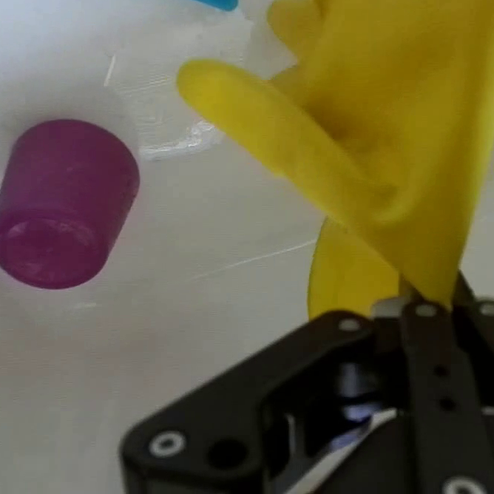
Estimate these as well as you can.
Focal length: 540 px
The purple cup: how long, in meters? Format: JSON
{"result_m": 0.102}

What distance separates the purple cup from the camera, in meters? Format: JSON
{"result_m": 0.276}

